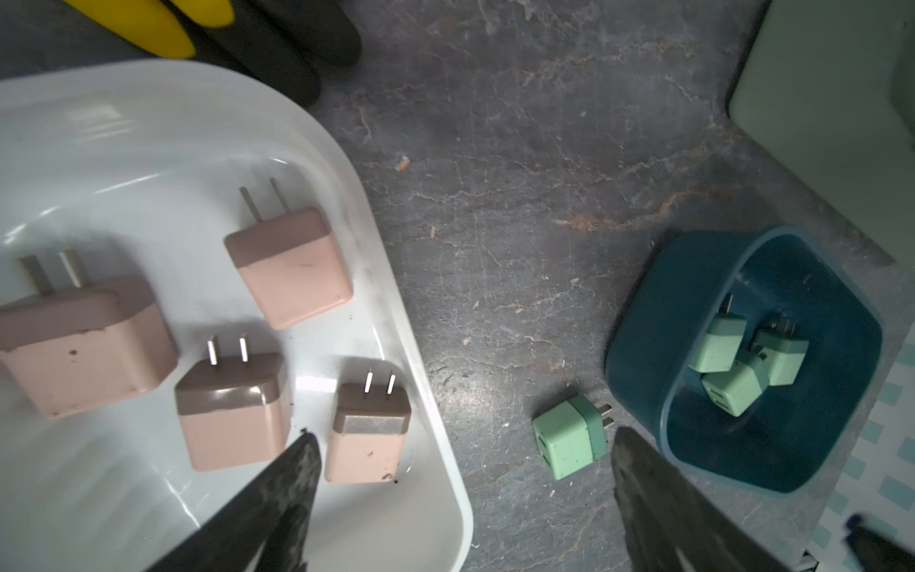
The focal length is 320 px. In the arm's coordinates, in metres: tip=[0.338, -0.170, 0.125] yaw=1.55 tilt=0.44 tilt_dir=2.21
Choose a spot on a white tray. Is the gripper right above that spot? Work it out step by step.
White tray: pixel (131, 146)
Going straight down, the gripper lands at: (424, 385)
Gap right in the picture ≈ -0.104 m
Gap up in the picture ≈ 0.092 m
Picture right, in the arm's axes = (cos(yaw), sin(yaw)) = (cos(1.55), sin(1.55)) = (0.021, 1.000)
Picture up, in the arm's axes = (-sin(yaw), cos(yaw)) = (-1.000, 0.021)
Move = gap right * picture right + gap up * picture up = -0.104 * (0.021, 1.000) + 0.092 * (-1.000, 0.021) = (-0.094, -0.102) m
Target = tip + move = (0.338, -0.170) + (-0.094, -0.102) = (0.244, -0.272) m
Distance to move = sqrt((-0.094)^2 + (-0.102)^2) = 0.139 m
Lined up (within 0.02 m)? 0.139 >= 0.02, so no
